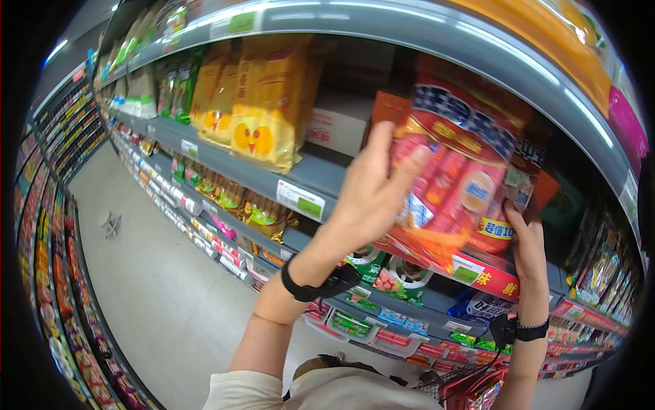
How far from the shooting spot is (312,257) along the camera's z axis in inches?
8.33

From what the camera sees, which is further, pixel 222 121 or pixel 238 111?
pixel 222 121

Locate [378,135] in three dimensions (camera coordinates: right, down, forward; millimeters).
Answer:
(41, -66, 188)

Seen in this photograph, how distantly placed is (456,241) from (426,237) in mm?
33

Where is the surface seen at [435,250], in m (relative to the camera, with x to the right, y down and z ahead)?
(0.105, 0.047, 0.197)

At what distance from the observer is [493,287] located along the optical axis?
236 millimetres

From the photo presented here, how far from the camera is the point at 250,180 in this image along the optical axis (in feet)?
1.095

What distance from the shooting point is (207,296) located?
48.21 inches

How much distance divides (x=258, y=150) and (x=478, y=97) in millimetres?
294

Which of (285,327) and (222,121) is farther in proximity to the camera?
(222,121)

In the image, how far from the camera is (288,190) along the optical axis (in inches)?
12.21

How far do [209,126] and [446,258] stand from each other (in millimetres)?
452

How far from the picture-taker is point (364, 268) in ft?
1.459

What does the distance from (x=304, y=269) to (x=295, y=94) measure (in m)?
0.232

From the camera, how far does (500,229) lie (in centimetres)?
22.1

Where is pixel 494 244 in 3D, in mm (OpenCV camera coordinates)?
(223, 55, 227)

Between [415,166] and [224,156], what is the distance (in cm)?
32.6

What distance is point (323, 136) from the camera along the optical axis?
35.1 centimetres

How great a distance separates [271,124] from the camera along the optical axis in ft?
0.895

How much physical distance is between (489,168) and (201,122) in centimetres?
50.6
